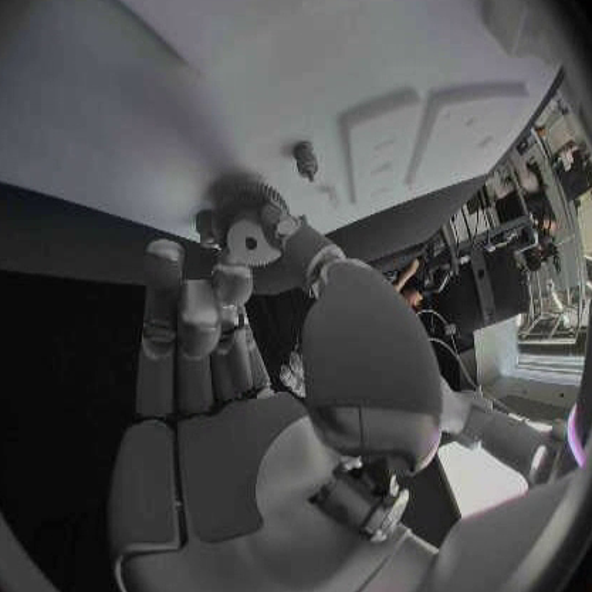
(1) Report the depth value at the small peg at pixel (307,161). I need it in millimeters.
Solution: It's 104 millimeters away.
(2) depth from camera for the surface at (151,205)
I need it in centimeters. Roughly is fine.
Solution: The camera is 11 centimeters from the surface at (151,205).
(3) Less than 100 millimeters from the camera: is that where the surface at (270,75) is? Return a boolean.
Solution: True
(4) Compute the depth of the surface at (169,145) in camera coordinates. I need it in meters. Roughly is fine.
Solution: I'd estimate 0.07 meters.
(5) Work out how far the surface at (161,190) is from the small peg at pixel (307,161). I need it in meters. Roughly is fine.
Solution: Around 0.10 meters, point to point.
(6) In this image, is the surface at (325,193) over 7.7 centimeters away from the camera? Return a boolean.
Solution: True
